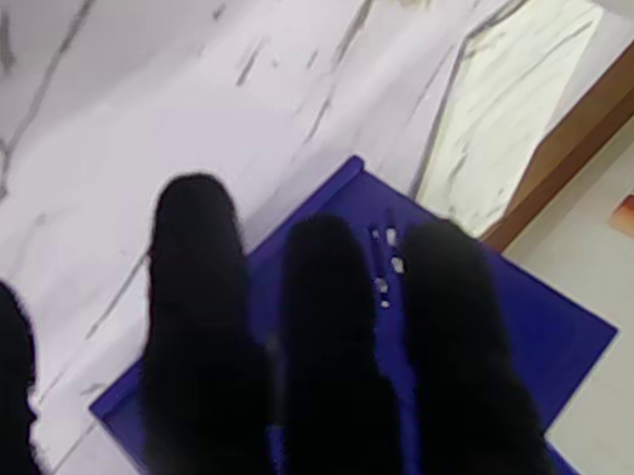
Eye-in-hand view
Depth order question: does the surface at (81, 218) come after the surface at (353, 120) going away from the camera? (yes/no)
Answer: no
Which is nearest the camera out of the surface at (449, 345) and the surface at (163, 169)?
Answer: the surface at (449, 345)
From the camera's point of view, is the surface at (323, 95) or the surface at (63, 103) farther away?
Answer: the surface at (323, 95)
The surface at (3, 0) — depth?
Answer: approximately 123 millimeters
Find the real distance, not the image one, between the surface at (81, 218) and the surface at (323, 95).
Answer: approximately 120 millimeters
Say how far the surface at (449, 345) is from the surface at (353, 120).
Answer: approximately 200 millimeters
